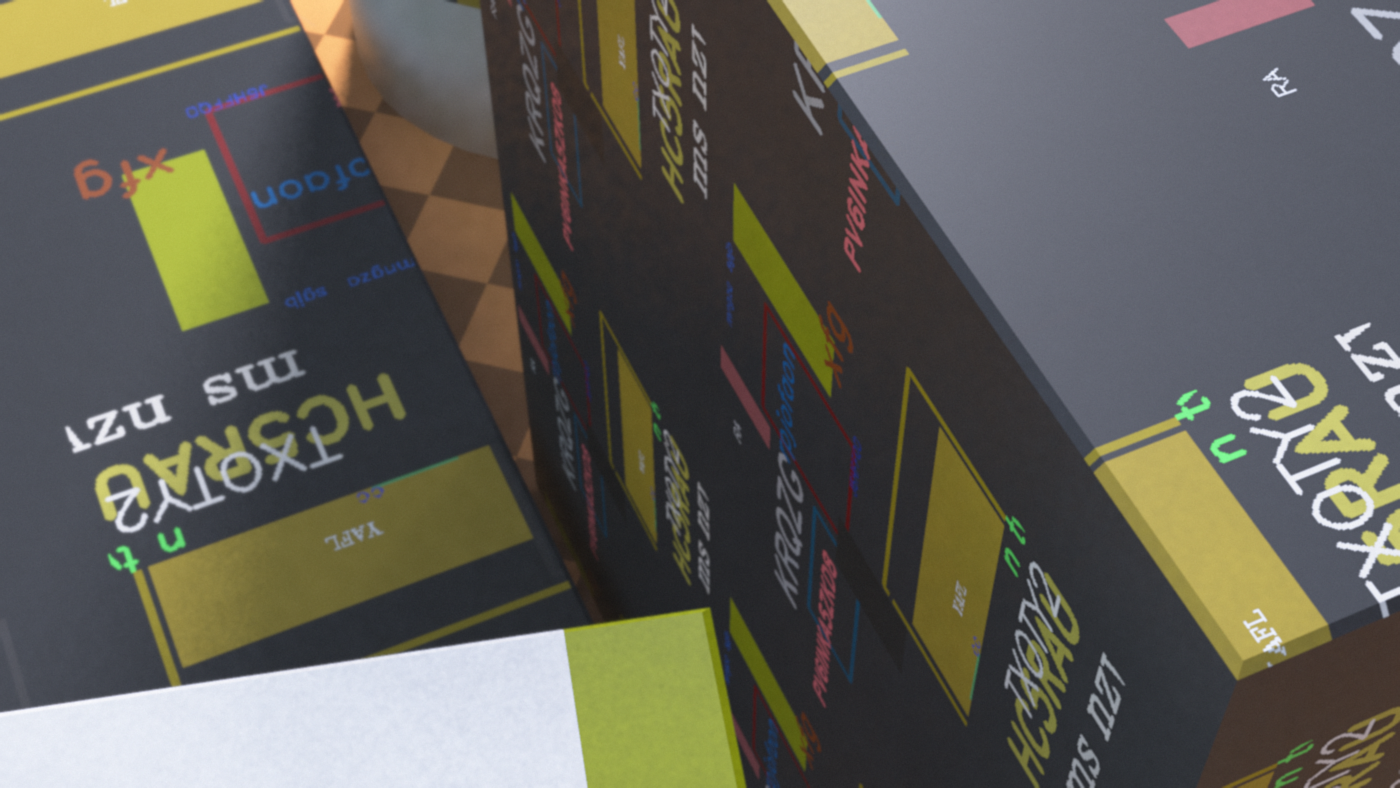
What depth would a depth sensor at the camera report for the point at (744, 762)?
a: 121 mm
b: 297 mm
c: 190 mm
b

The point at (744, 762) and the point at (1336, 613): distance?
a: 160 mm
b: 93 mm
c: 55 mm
a

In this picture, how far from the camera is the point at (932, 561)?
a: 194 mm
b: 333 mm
a

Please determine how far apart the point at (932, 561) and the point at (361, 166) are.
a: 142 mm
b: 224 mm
b

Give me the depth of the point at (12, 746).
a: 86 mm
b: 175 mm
b

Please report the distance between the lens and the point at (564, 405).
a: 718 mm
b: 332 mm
b

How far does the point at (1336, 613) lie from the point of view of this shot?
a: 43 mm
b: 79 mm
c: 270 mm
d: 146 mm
d

